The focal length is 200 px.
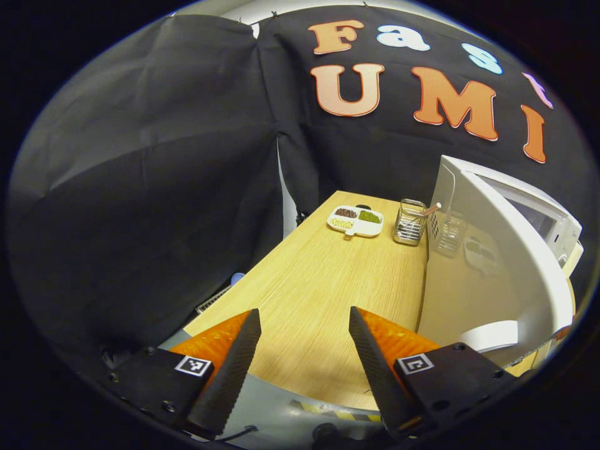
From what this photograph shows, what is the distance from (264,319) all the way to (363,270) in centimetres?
24.0

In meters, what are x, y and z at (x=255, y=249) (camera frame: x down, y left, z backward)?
(0.147, 0.231, -1.019)

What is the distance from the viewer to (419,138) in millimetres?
629

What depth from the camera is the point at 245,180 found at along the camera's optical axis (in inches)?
31.70

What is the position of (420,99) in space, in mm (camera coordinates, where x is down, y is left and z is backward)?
(-558, -470, -519)

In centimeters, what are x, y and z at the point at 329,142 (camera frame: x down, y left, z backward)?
(-43.2, -13.7, -84.5)

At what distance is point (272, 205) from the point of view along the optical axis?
102.8cm

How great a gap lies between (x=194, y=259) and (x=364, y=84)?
3.469 feet

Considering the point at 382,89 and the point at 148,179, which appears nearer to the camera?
the point at 148,179

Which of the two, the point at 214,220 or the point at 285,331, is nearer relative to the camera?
the point at 285,331

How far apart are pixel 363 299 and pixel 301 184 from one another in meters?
0.824

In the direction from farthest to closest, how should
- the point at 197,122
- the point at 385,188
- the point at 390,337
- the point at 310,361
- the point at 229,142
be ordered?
the point at 385,188 > the point at 229,142 > the point at 197,122 > the point at 310,361 > the point at 390,337

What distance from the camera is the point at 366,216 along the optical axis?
2.026ft

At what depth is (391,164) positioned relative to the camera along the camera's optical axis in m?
0.759

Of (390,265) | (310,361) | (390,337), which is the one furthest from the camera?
(390,265)

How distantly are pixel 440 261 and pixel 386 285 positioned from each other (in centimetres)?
12.6

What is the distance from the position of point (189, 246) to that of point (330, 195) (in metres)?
0.741

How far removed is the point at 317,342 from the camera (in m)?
0.261

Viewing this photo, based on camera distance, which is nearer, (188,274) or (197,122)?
(197,122)

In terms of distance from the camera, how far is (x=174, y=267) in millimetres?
615

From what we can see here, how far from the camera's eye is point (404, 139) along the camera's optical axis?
2.180ft

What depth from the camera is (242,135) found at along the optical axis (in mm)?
707

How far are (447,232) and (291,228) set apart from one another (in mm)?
964
